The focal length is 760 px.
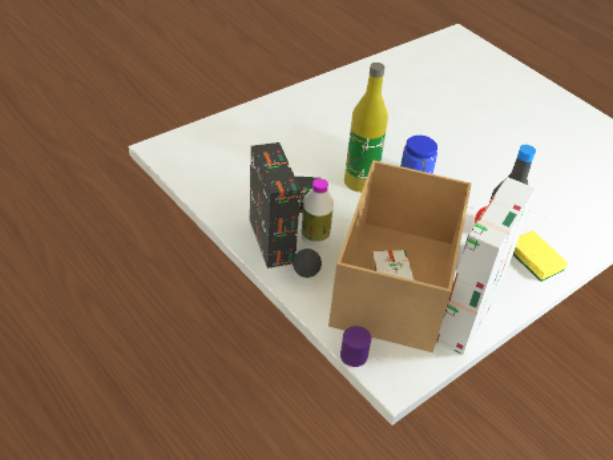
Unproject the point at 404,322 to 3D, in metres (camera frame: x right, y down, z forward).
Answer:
(0.176, 0.165, 1.355)

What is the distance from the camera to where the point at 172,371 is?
2345mm

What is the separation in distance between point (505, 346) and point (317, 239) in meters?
1.188

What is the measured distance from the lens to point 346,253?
136.9 centimetres

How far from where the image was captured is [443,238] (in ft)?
5.226

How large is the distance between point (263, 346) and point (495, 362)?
29.52 inches

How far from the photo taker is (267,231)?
1454 mm

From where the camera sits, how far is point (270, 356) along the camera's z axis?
2.405 m

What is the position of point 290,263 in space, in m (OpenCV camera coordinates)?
(-0.032, 0.068, 1.528)

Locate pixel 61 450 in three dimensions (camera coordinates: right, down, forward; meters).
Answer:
(-0.670, 0.605, 2.141)

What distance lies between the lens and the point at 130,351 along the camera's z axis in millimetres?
2390

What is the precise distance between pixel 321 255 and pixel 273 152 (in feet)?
0.778

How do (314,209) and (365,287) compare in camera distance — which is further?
(314,209)

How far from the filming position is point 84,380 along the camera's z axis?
7.563 feet

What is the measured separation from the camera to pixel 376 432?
7.312 ft

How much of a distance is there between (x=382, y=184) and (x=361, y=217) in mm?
99

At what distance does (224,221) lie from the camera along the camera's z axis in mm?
1606

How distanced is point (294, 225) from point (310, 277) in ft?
0.364

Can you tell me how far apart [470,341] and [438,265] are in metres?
0.208
